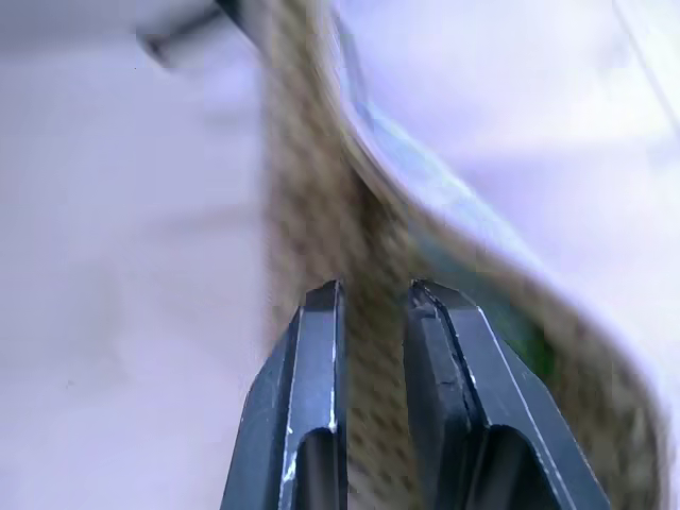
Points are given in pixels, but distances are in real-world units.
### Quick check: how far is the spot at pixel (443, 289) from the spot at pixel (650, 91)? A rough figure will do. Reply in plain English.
26 centimetres or so.

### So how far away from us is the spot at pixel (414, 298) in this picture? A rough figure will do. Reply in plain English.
About 8 centimetres.

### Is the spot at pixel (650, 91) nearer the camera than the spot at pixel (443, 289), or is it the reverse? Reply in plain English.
It looks like the spot at pixel (443, 289) is nearer.

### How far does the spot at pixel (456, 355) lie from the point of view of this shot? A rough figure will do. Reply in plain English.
Estimated at 7 centimetres.

